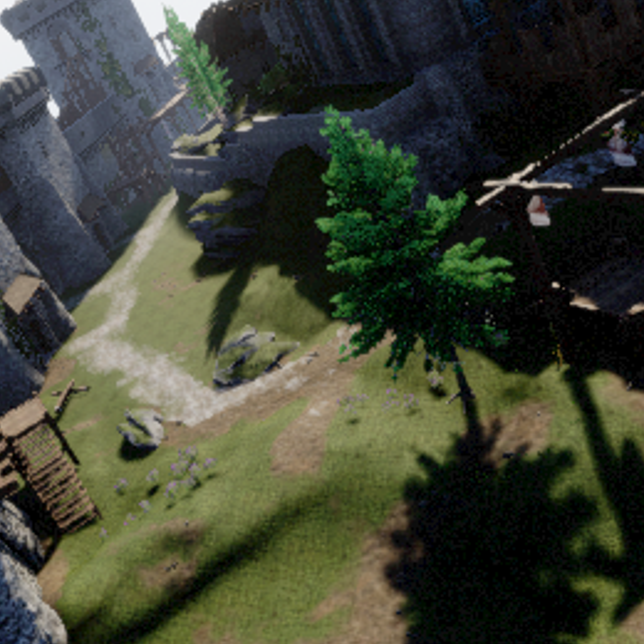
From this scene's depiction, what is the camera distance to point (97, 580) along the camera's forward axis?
2675 centimetres

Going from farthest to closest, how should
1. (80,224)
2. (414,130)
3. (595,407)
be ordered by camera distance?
(80,224) → (414,130) → (595,407)

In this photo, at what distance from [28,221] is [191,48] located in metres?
20.7

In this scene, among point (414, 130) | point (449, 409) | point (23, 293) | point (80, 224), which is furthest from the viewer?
point (80, 224)

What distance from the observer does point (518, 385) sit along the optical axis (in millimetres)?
28473

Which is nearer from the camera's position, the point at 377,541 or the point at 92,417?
the point at 377,541

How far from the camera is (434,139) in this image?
1592 inches

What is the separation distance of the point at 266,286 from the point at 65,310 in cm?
1795

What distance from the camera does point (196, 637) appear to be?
24.8 meters

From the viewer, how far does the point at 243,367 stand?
3856 cm

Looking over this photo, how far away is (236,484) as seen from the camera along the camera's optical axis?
29.5 meters

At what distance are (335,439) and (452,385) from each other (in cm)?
459

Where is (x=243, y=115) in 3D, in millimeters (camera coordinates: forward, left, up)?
(55967, 5789, 14646)

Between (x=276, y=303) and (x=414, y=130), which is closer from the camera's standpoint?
(x=414, y=130)

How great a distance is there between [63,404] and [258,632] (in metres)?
23.9

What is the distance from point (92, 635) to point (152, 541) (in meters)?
3.88

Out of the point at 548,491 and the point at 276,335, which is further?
the point at 276,335

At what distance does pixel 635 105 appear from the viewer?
2694 cm

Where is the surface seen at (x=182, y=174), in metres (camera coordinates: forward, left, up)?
(66.91, 12.24, 12.67)

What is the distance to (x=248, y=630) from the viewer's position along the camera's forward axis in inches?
959

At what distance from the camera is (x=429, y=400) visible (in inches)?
1187

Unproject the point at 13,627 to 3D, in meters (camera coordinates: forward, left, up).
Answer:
(23.49, 9.64, -9.61)

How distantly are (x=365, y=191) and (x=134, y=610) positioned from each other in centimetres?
1554
